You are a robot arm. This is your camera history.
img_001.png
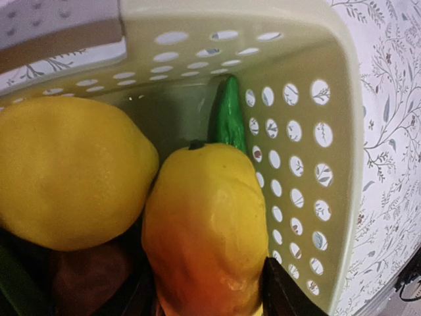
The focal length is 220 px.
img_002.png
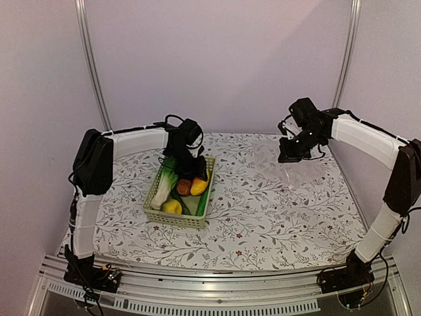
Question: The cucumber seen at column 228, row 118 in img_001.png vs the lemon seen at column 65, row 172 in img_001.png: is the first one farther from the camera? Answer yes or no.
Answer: Yes

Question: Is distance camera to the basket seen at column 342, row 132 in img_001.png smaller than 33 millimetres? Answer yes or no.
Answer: No

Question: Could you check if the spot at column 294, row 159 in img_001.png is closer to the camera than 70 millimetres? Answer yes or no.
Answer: No

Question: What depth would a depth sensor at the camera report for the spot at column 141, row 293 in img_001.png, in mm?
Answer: Approximately 64 millimetres

